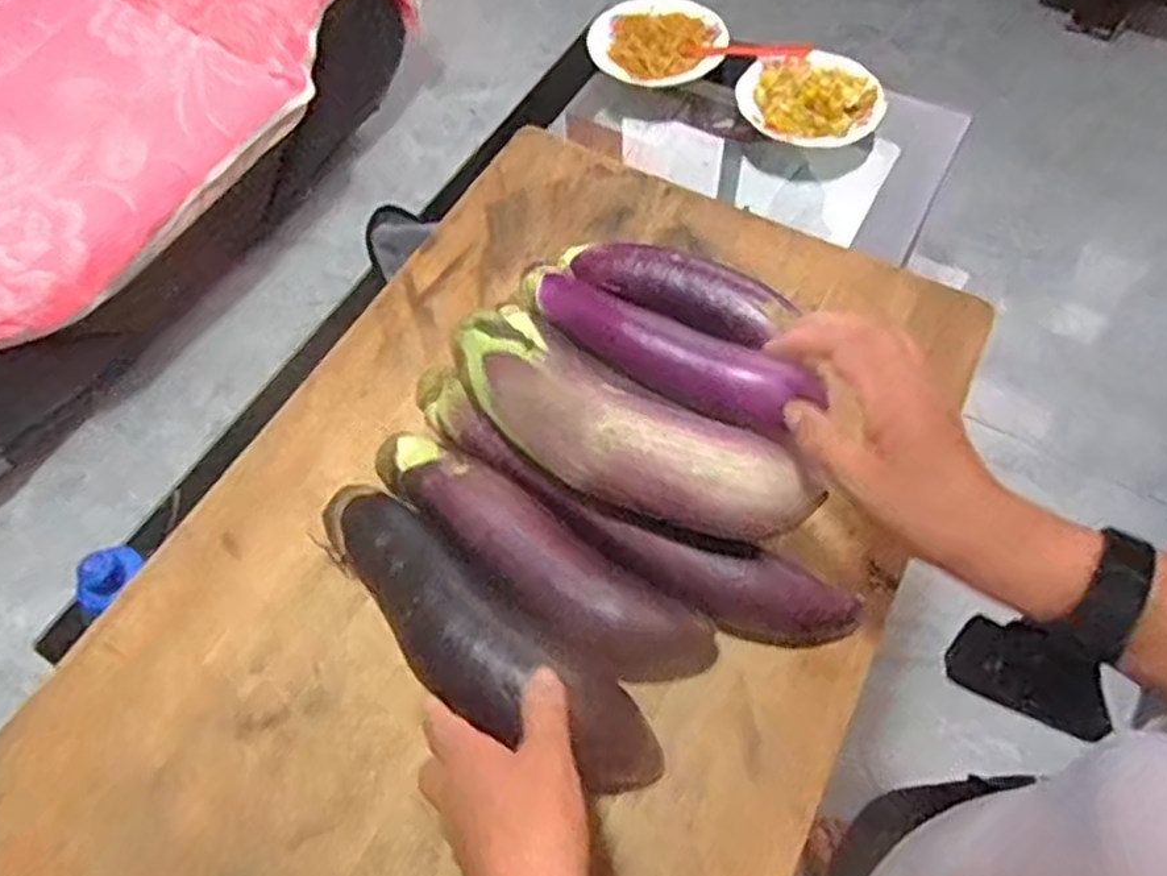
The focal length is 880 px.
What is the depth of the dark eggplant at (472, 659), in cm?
51.4
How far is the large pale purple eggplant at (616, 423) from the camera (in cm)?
53.7
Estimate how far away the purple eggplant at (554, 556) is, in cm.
54.6
